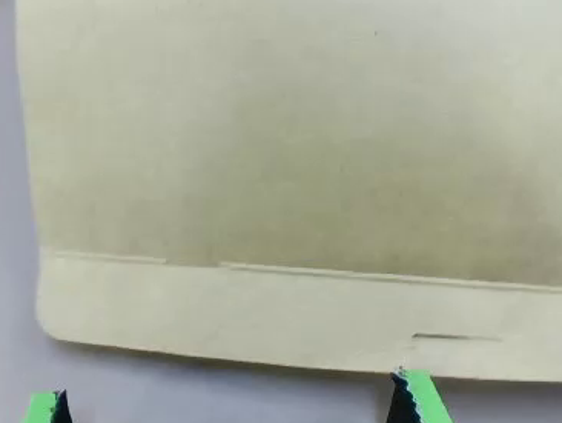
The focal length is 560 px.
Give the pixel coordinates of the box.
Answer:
(355, 108)

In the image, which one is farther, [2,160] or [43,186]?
[2,160]

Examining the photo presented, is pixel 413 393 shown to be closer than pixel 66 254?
Yes

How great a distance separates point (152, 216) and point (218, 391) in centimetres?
5.6

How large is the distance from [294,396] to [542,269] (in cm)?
8.3

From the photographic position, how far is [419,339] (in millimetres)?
153

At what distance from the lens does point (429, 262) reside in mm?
152

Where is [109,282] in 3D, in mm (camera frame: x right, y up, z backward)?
(-50, -20, -156)

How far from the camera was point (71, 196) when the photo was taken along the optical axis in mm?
152

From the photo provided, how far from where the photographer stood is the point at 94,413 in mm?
154

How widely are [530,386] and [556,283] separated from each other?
1.60 inches

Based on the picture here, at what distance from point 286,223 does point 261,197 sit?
1.0cm

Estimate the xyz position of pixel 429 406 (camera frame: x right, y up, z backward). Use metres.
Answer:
(0.035, -0.044, -0.121)

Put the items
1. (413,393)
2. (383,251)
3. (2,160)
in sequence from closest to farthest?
(413,393), (383,251), (2,160)

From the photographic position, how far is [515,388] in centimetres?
16.7

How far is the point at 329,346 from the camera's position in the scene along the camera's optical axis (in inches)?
6.06

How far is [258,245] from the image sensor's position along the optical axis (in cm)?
15.5

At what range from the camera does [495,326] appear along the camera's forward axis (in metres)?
0.151
